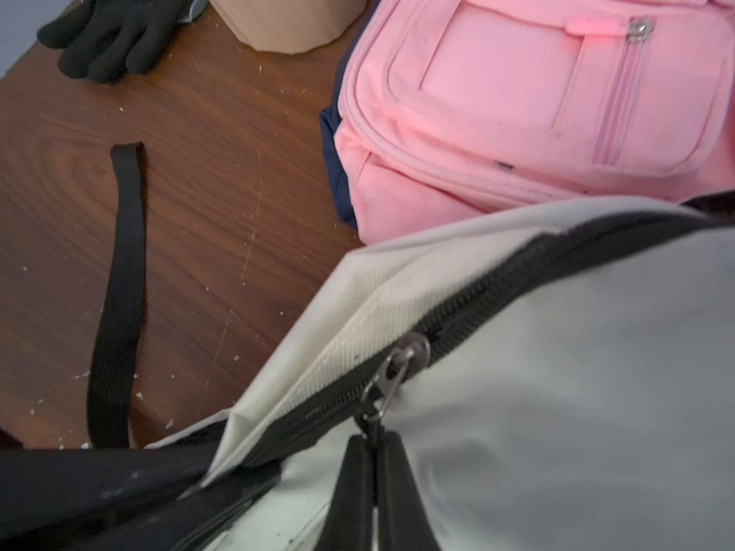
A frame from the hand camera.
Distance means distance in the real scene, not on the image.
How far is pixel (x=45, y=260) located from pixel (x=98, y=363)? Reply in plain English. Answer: The vector from pixel (x=45, y=260) to pixel (x=98, y=363) has a length of 0.116 meters.
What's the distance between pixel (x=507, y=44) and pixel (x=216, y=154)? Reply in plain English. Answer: The segment joining pixel (x=507, y=44) and pixel (x=216, y=154) has a length of 0.245 meters.
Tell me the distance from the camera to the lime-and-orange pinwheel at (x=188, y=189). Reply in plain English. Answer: I can't spot any lime-and-orange pinwheel.
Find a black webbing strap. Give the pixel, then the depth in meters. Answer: (x=119, y=295), 0.247 meters
